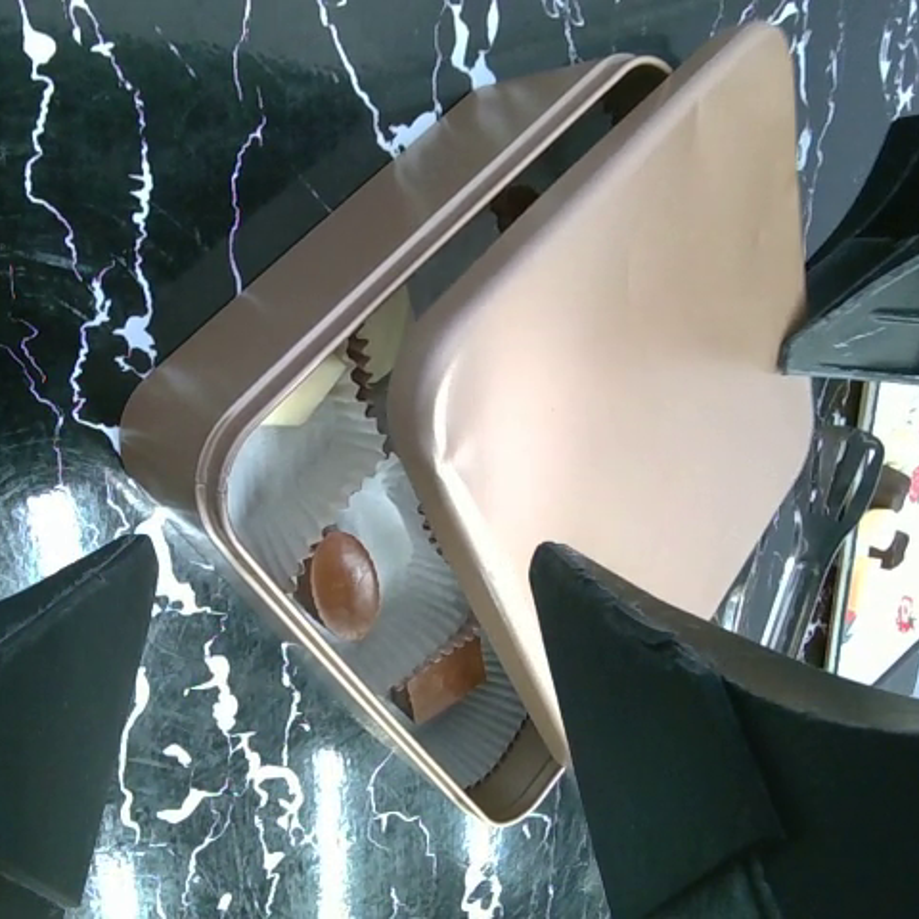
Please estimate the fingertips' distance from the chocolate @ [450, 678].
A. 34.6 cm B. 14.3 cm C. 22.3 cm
B
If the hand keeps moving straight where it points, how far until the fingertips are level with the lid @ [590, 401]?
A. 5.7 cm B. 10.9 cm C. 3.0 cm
A
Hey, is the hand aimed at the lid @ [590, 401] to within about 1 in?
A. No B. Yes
A
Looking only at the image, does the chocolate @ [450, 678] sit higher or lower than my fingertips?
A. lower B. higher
A
